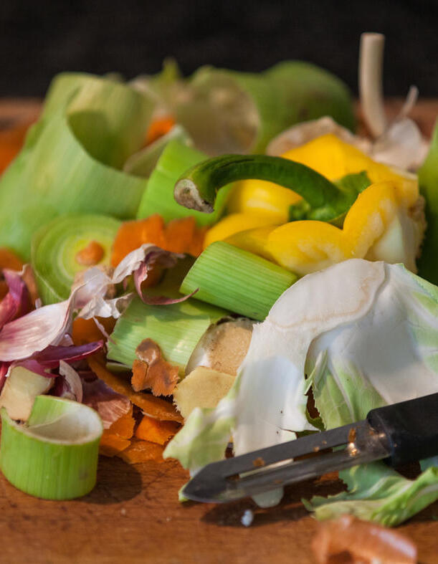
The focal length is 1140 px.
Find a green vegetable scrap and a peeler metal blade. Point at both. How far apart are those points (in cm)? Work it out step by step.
Green vegetable scrap: at (269, 170), depth ≈ 36.6 cm
Peeler metal blade: at (287, 463), depth ≈ 31.9 cm
Difference in the image plane ≈ 8.7 cm
Depth difference = 36.6 - 31.9 = 4.7 cm
Distance = √(difference in the image plane² + depth difference²) = √(8.7² + 4.7²) = 9.9 cm
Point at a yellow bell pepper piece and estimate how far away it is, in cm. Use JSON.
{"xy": [326, 165], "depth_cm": 39.9}
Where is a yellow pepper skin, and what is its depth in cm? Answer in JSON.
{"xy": [337, 244], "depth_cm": 35.4}
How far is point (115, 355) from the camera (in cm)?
35.5
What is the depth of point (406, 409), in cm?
32.2
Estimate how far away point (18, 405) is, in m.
0.349
